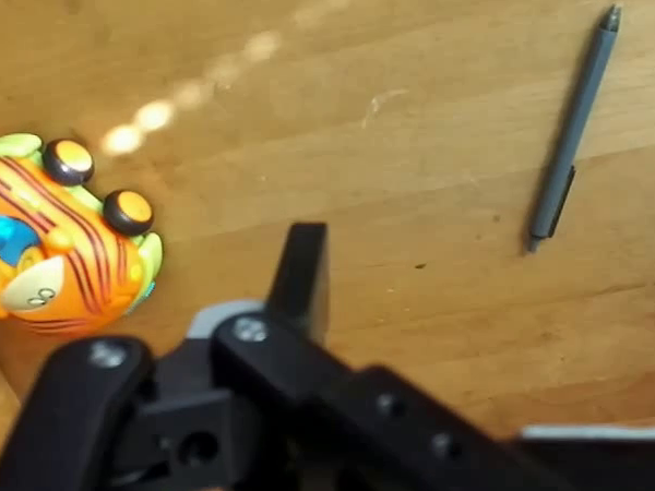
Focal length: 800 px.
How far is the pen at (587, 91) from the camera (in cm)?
43.9
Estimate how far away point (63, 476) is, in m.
0.09
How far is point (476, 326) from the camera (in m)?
0.48
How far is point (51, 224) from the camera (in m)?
0.43
